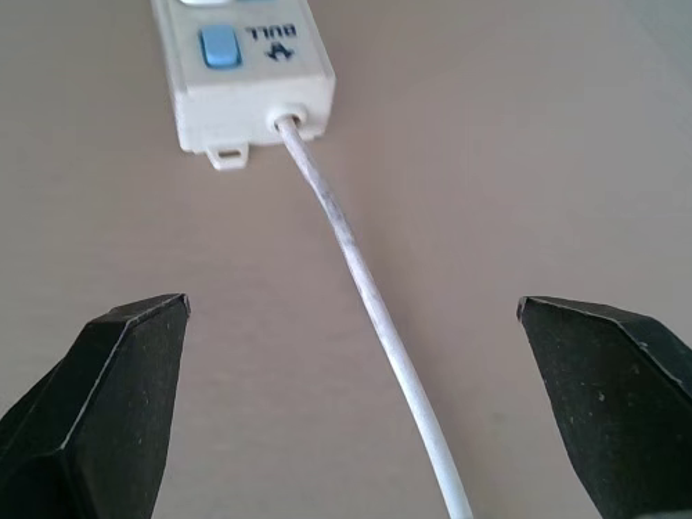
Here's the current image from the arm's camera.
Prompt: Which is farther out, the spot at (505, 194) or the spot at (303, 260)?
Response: spot at (505, 194)

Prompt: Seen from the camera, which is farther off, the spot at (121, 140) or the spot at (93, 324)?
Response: spot at (121, 140)

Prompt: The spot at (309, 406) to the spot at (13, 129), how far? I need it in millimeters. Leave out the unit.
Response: 156

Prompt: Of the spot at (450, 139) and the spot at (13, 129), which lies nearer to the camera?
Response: spot at (13, 129)

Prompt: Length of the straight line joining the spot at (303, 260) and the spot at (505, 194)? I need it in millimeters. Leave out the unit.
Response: 98

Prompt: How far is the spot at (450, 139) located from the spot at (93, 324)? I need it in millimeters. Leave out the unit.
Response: 206

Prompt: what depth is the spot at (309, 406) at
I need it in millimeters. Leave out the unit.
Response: 184

